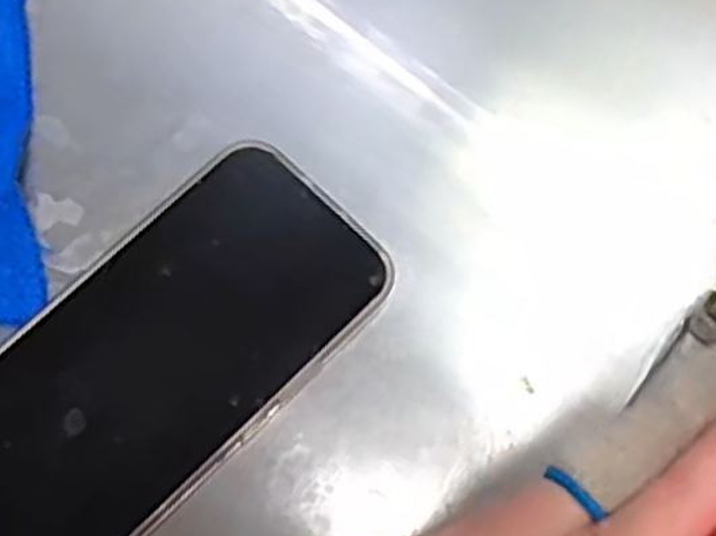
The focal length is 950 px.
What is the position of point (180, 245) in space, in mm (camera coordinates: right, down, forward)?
(-59, -7, 315)

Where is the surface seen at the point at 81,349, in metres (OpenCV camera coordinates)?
(-0.088, 0.026, 0.300)

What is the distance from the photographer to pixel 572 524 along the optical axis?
0.207 m

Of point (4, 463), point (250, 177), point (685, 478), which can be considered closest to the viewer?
point (685, 478)

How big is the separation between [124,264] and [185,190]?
0.107 ft

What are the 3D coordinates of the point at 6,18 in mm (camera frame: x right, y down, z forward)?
(-129, -91, 348)

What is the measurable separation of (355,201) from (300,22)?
7.6 cm

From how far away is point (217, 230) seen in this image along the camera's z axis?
0.313 metres

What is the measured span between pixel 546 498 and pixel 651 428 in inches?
1.14

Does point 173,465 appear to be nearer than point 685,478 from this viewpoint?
No

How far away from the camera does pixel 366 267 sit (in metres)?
0.312

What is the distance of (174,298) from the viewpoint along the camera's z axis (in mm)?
305

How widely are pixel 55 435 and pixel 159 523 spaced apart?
4.2cm

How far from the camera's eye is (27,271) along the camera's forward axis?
1.048 feet

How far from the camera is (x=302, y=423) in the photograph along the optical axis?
307 millimetres

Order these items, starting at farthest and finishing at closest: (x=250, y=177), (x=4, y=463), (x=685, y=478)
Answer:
1. (x=250, y=177)
2. (x=4, y=463)
3. (x=685, y=478)

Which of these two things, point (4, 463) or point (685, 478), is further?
point (4, 463)

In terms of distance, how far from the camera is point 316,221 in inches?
12.30

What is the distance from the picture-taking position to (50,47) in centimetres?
34.8

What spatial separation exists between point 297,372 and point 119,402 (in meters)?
0.057

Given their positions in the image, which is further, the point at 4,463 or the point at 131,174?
the point at 131,174

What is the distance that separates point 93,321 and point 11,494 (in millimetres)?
59

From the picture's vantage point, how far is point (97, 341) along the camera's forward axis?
0.301m
